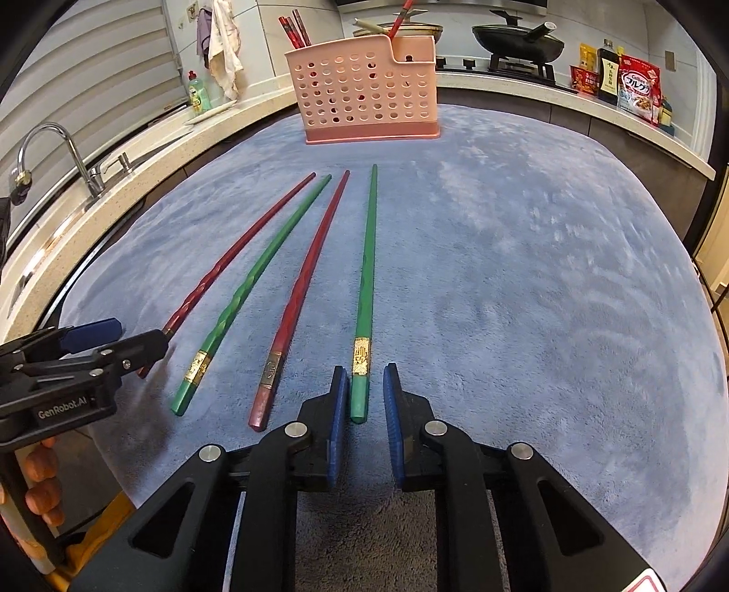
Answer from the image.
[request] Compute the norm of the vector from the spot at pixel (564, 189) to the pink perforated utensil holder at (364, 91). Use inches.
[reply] Approximately 9.8 in.
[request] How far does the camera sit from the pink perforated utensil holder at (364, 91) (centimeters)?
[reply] Its depth is about 26.9 cm.
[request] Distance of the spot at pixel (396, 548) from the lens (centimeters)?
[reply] 7.6 cm or so.
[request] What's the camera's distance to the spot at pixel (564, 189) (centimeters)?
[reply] It's about 20.8 cm away.
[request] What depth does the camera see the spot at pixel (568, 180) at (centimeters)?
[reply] 21.9 cm from the camera.
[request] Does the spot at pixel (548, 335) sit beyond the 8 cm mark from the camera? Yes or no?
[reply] yes
